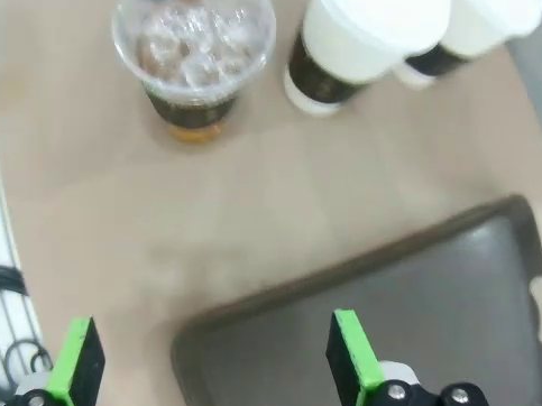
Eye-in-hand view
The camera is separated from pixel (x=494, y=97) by 41.8 cm.
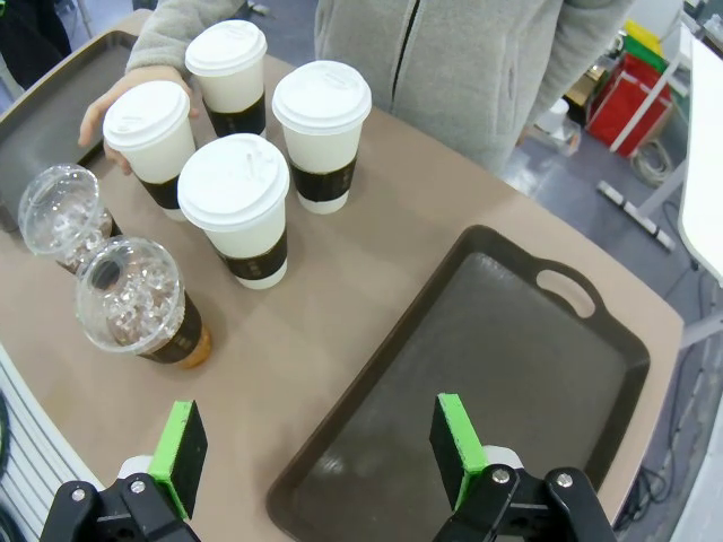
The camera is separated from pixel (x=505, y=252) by 45.6 cm.
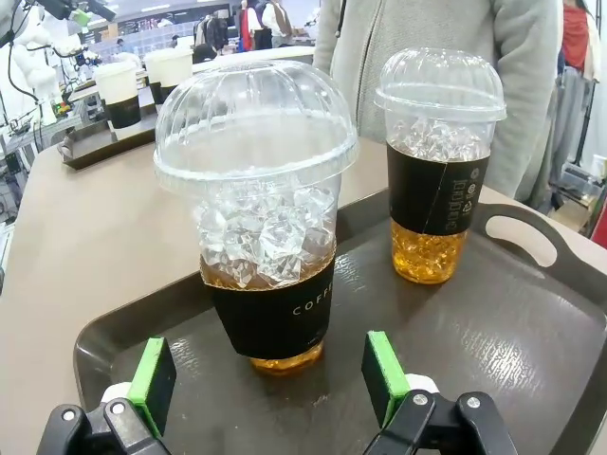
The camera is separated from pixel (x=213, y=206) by 12.9 cm.
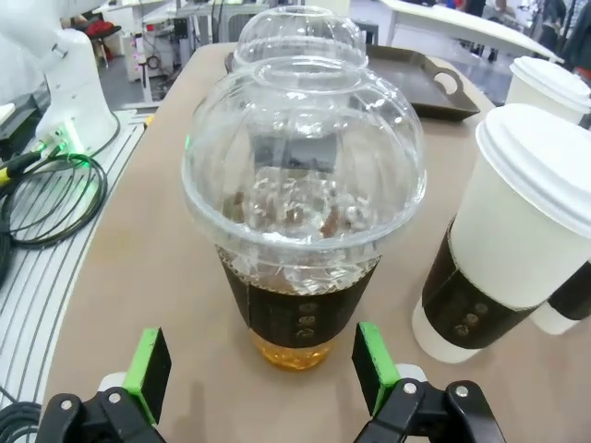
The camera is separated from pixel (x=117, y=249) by 26.8 cm.
